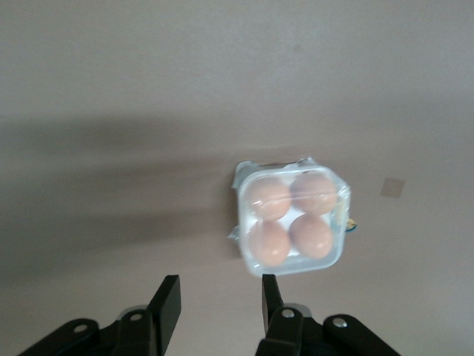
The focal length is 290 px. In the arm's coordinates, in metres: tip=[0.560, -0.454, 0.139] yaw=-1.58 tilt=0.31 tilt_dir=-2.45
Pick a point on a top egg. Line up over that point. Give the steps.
Top egg: pixel (269, 196)
Where the gripper would land: (200, 197)
Error right in the picture ≈ 0.057 m
Error up in the picture ≈ 0.017 m
Picture right, in the arm's axes = (cos(yaw), sin(yaw)) = (cos(-1.58), sin(-1.58)) = (-0.009, -1.000)
Picture up, in the arm's axes = (-sin(yaw), cos(yaw)) = (1.000, -0.009)
Move = error right * picture right + error up * picture up = 0.057 * (-0.009, -1.000) + 0.017 * (1.000, -0.009) = (0.016, -0.057) m
Goal = tip + move = (0.560, -0.454) + (0.016, -0.057) = (0.576, -0.511) m
Length of the move = sqrt(0.016^2 + (-0.057)^2) = 0.059 m
Lined up already (within 0.02 m)? 0.059 >= 0.02, so no
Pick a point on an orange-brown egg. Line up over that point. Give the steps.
Orange-brown egg: pixel (309, 233)
Where the gripper would land: (200, 197)
Error right in the picture ≈ 0.102 m
Error up in the picture ≈ -0.029 m
Picture right, in the arm's axes = (cos(yaw), sin(yaw)) = (cos(-1.58), sin(-1.58)) = (-0.009, -1.000)
Picture up, in the arm's axes = (-sin(yaw), cos(yaw)) = (1.000, -0.009)
Move = error right * picture right + error up * picture up = 0.102 * (-0.009, -1.000) + (-0.029) * (1.000, -0.009) = (-0.030, -0.102) m
Goal = tip + move = (0.560, -0.454) + (-0.030, -0.102) = (0.530, -0.556) m
Length of the move = sqrt((-0.030)^2 + (-0.102)^2) = 0.106 m
Lined up already (within 0.02 m)? 0.106 >= 0.02, so no
